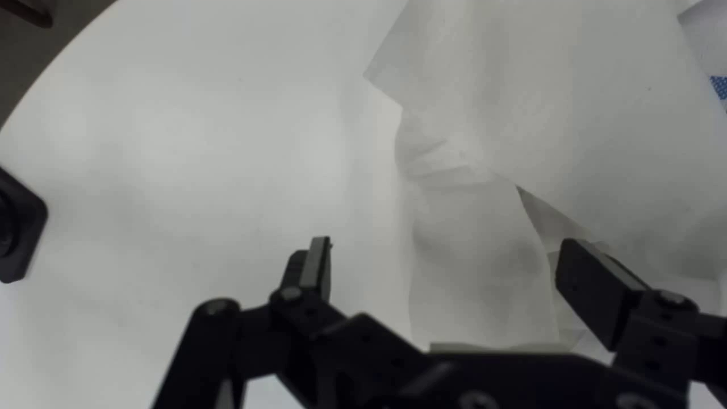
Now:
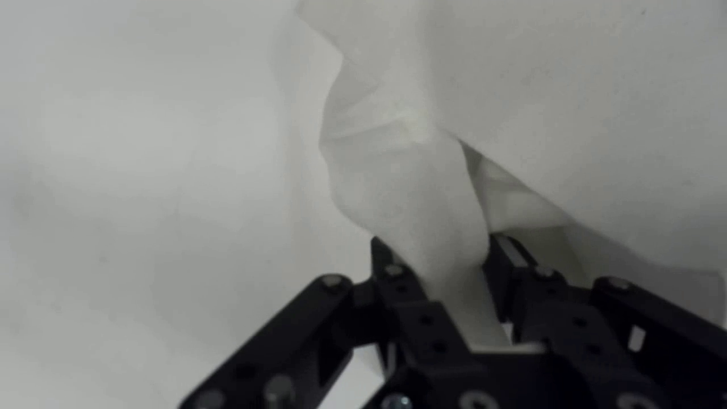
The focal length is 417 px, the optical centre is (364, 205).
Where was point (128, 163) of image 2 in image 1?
[215, 187]
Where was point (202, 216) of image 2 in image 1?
[278, 229]
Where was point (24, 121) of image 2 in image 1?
[124, 151]
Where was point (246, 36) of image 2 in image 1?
[313, 83]
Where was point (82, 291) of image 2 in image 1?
[178, 290]
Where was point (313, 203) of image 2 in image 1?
[371, 219]
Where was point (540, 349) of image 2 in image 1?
on the gripper
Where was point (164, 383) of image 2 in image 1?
hidden
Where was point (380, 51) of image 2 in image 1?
[434, 112]
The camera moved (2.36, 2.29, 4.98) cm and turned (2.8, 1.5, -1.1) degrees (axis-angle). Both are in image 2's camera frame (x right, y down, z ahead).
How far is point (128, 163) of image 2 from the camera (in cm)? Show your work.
Same point in image 1: (215, 187)
Lens distortion: small
Without the rotation = (215, 187) rotated by (-2.8, -1.5, 1.1) degrees = (203, 204)
Parallax in x = 203 − 128 = 75 px
Pixels from centre = 203 − 364 = -161 px
Depth = (focal length × move right − pixels from centre × move ahead) ÷ parallax = (417 × 2.36 − (-161) × 4.98) ÷ 75 = (984.12 − (-801.78)) ÷ 75 = 1785.9 ÷ 75 = 23.8 cm
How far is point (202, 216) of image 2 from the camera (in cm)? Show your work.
Same point in image 1: (278, 229)
Lens distortion: small
Without the rotation = (278, 229) rotated by (-2.8, -1.5, 1.1) degrees = (266, 248)
Parallax in x = 266 − 202 = 64 px
Pixels from centre = 266 − 364 = -98 px
Depth = (focal length × move right − pixels from centre × move ahead) ÷ parallax = (417 × 2.36 − (-98) × 4.98) ÷ 64 = (984.12 − (-488.04)) ÷ 64 = 1472.16 ÷ 64 = 23.0 cm
